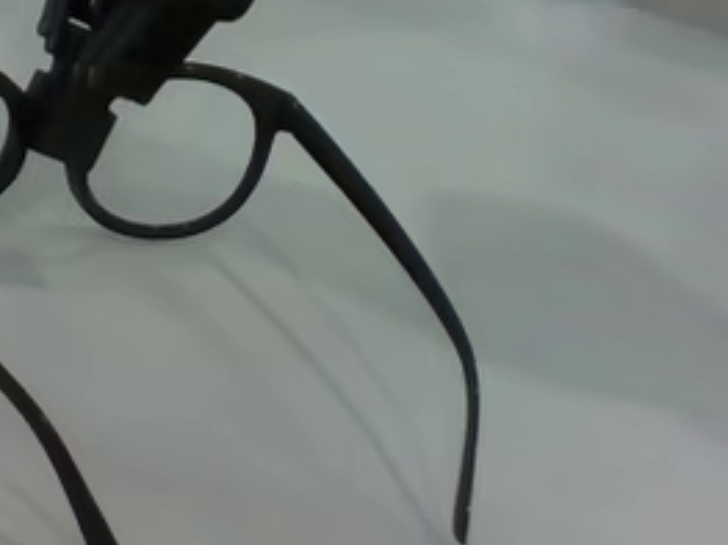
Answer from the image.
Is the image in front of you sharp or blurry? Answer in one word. Blurry
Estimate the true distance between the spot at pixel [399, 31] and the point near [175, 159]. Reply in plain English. Looks like 216 mm.
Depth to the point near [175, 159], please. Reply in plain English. Somewhere near 547 mm.
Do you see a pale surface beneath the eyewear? Yes, the eyewear is over a pale, whitish surface.
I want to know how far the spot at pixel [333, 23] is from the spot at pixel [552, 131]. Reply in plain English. 109 mm or so.
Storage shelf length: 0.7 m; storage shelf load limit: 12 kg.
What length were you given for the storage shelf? The storage shelf is 0.7 m long.
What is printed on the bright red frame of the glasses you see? The frame is black, not red.
